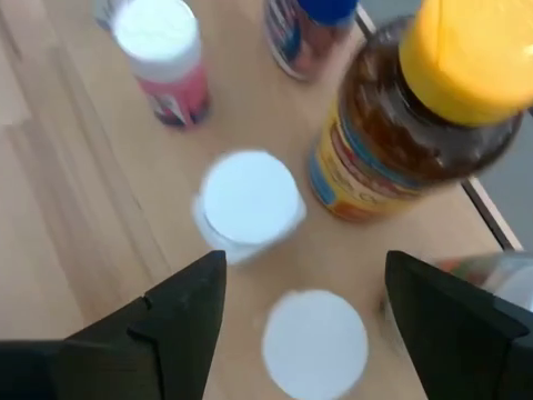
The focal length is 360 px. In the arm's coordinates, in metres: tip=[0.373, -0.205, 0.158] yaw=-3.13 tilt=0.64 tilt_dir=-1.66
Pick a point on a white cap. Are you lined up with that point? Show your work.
White cap: pixel (314, 335)
Where the gripper would land, going straight down: (280, 284)
Offset right in the image ~ 0.010 m
Offset up in the image ~ -0.025 m
Image right, in the arm's axes = (cos(yaw), sin(yaw)) = (cos(-3.13), sin(-3.13)) = (-1.000, -0.012)
Image up, in the arm's axes = (-sin(yaw), cos(yaw)) = (0.012, -1.000)
Move = offset right * image right + offset up * image up = 0.010 * (-1.000, -0.012) + (-0.025) * (0.012, -1.000) = (-0.010, 0.025) m
New position = tip + move = (0.373, -0.205) + (-0.010, 0.025) = (0.363, -0.180) m
Length of the move = sqrt((-0.010)**2 + 0.025**2) = 0.027 m
Lined up (within 0.02 m)? 0.027 >= 0.02, so no
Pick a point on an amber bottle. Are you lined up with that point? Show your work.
Amber bottle: pixel (423, 123)
Where the gripper would land, going straight down: (280, 284)
Offset right in the image ~ 0.043 m
Offset up in the image ~ 0.050 m
Image right, in the arm's axes = (cos(yaw), sin(yaw)) = (cos(-3.13), sin(-3.13)) = (-1.000, -0.012)
Image up, in the arm's axes = (-sin(yaw), cos(yaw)) = (0.012, -1.000)
Move = offset right * image right + offset up * image up = 0.043 * (-1.000, -0.012) + 0.050 * (0.012, -1.000) = (-0.042, -0.051) m
New position = tip + move = (0.373, -0.205) + (-0.042, -0.051) = (0.331, -0.256) m
Length of the move = sqrt((-0.042)**2 + (-0.051)**2) = 0.066 m
Lined up (within 0.02 m)? 0.066 >= 0.02, so no
